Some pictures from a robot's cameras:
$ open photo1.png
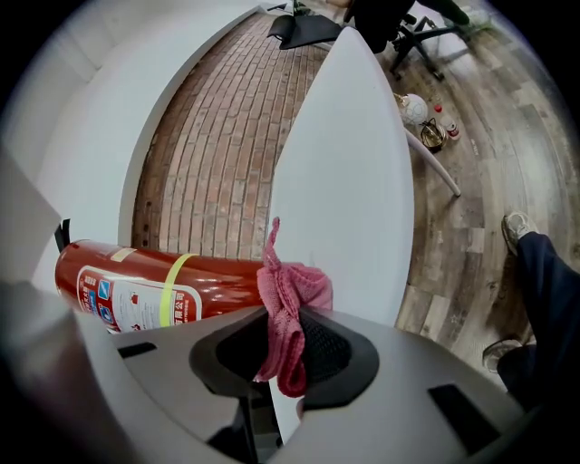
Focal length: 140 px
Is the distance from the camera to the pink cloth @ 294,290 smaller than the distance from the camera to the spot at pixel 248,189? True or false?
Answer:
true
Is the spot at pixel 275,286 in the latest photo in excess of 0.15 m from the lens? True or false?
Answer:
false
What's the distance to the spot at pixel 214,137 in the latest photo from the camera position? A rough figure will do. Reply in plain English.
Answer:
The spot at pixel 214,137 in the latest photo lies at roughly 0.55 m from the camera.
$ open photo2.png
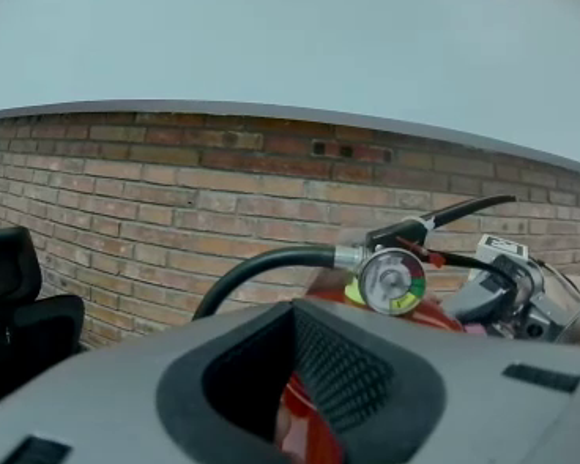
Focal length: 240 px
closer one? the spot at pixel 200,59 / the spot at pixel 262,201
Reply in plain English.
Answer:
Of the spot at pixel 262,201 and the spot at pixel 200,59, the one nearer the lens is the spot at pixel 200,59.
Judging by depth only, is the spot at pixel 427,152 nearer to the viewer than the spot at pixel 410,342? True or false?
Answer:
false
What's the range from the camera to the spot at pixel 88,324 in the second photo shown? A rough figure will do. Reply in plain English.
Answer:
The distance between the lens and the spot at pixel 88,324 in the second photo shown is 0.68 m.
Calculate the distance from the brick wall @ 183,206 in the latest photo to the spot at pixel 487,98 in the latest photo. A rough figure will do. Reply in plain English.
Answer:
Measured point to point, the brick wall @ 183,206 in the latest photo and the spot at pixel 487,98 in the latest photo are 0.89 m apart.
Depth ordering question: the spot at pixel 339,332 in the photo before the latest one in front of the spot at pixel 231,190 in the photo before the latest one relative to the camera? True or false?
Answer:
true
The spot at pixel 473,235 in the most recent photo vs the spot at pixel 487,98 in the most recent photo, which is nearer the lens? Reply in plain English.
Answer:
The nearer to the camera, of the spot at pixel 473,235 in the most recent photo and the spot at pixel 487,98 in the most recent photo, is the spot at pixel 487,98 in the most recent photo.
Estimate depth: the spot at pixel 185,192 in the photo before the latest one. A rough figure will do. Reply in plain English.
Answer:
The camera is separated from the spot at pixel 185,192 in the photo before the latest one by 0.54 m.
